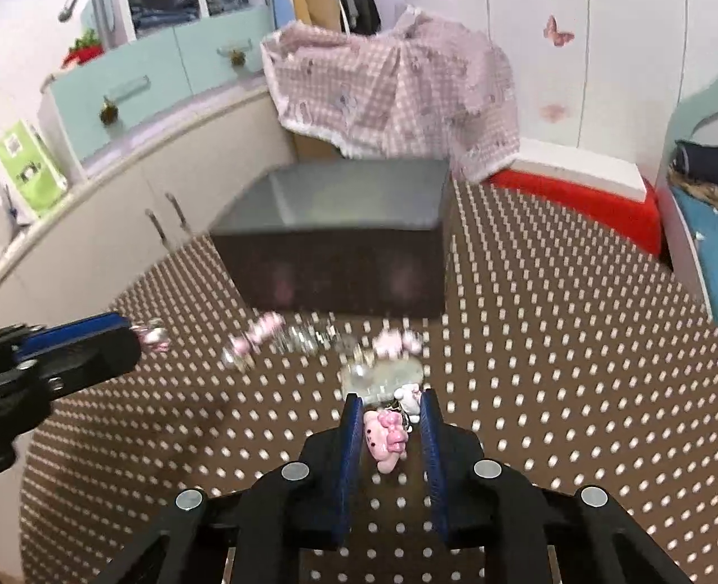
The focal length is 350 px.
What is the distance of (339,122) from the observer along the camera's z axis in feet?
2.832

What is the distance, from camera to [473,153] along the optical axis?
1.046 meters

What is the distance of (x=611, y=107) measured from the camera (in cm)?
97.1

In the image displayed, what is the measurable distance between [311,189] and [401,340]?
112 mm

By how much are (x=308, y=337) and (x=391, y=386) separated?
0.212ft

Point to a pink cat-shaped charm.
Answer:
(386, 435)

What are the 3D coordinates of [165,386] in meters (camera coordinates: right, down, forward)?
(-0.134, 0.061, 0.207)

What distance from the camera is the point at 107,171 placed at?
0.622m

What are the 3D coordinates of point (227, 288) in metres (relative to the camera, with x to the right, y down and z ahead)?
(-0.109, -0.004, 0.274)

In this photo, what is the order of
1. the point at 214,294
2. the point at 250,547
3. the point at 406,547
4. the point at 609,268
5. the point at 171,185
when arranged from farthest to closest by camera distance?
the point at 171,185
the point at 214,294
the point at 609,268
the point at 406,547
the point at 250,547

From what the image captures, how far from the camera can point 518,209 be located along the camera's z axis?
28.2 cm

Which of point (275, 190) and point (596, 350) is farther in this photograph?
point (275, 190)

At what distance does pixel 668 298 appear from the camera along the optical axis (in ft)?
0.576

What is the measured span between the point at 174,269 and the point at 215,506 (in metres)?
0.302

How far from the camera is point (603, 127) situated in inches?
41.09

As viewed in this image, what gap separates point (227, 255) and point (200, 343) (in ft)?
0.226

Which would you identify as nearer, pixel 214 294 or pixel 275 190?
pixel 275 190

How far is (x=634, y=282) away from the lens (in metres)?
0.197
